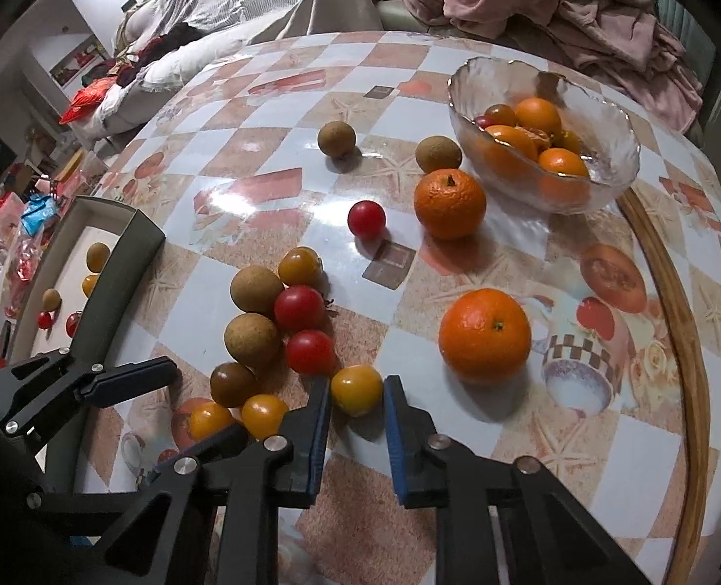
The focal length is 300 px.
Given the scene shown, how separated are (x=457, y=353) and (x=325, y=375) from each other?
0.057m

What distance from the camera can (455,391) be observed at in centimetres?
12.0

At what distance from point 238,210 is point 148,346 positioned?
10.9cm

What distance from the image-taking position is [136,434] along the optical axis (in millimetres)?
134

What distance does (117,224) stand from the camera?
218 millimetres

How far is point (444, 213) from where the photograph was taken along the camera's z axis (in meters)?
0.129

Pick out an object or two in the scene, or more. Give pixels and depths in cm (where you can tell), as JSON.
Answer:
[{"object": "lone red tomato", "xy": [366, 218], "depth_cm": 14.4}, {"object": "wooden strip", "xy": [674, 291]}, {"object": "glass bowl", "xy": [620, 140]}]

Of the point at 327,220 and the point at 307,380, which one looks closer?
the point at 307,380

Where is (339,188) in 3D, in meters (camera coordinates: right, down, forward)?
(-0.013, -0.064, 0.176)

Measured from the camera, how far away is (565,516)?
0.043 meters

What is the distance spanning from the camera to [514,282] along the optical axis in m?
0.135

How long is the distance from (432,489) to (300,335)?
8.2 cm

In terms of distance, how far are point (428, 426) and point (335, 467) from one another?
0.183ft

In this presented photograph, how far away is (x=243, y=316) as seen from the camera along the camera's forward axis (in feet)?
0.427

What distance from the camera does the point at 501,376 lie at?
0.099 meters

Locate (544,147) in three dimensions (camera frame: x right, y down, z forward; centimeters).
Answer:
(10.6, -8.6, 13.5)

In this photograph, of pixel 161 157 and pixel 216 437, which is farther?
pixel 161 157

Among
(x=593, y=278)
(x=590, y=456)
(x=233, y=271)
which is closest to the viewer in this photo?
(x=590, y=456)
